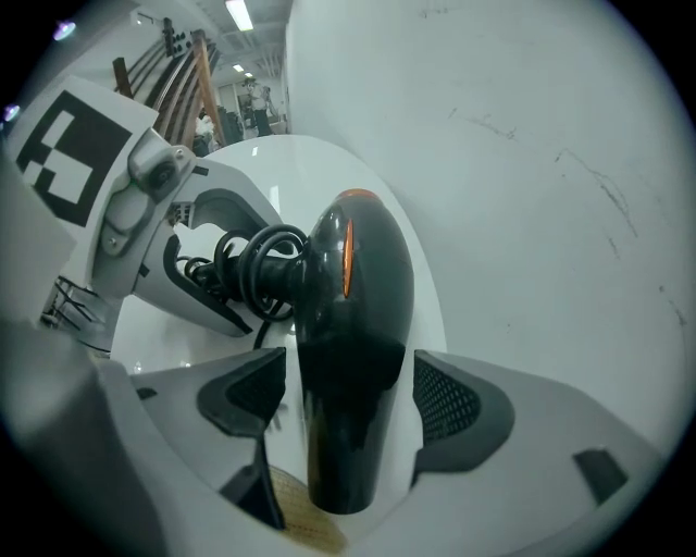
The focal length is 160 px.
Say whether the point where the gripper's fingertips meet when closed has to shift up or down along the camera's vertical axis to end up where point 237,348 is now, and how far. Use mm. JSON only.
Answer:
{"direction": "down", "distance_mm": 27}

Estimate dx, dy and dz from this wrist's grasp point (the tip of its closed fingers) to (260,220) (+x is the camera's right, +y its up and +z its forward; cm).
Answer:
(-6.6, 9.8, 1.7)

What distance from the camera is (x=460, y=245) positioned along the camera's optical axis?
0.19 metres

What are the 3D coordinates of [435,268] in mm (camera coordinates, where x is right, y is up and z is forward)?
(143, 11, 251)

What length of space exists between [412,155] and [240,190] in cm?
25.9

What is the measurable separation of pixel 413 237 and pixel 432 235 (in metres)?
0.04

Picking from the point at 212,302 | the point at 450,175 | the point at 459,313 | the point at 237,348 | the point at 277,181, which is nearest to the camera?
the point at 212,302

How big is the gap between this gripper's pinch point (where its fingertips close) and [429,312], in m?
0.12

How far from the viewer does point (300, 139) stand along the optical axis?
0.51 meters

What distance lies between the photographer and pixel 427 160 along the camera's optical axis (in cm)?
20.0

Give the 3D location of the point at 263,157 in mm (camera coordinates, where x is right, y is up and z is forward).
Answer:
(-275, 383, 432)

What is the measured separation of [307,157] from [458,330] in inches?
21.67

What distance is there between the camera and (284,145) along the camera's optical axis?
0.48 metres

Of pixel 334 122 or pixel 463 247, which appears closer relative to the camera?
pixel 463 247

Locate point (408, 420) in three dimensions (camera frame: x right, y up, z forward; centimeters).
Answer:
(5.8, -14.2, 12.3)

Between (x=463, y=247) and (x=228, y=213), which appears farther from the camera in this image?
(x=463, y=247)

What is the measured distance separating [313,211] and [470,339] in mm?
323

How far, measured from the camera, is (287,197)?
0.29 meters

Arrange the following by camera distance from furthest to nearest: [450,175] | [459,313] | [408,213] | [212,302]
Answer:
[408,213], [459,313], [450,175], [212,302]

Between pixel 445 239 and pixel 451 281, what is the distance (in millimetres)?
63

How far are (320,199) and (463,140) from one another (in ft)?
0.79

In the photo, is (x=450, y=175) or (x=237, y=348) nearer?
(x=237, y=348)

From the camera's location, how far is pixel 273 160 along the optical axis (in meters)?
0.41

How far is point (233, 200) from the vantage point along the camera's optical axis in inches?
4.11

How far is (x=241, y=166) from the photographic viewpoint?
1.323ft

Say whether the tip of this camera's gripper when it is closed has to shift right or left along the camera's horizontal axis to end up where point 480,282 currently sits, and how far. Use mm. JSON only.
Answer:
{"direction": "right", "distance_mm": 174}

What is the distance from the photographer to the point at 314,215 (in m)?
0.26
